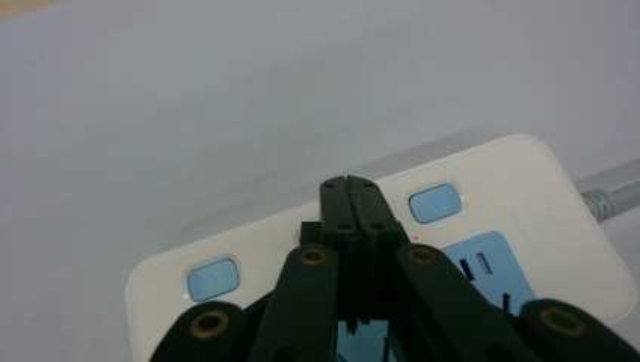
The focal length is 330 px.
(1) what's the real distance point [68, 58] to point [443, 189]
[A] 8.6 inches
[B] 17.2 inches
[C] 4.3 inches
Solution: A
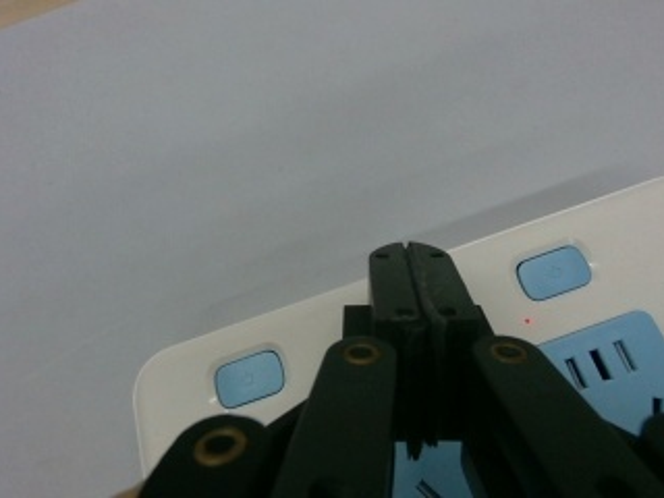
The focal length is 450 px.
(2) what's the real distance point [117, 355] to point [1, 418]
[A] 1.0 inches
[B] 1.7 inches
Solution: B
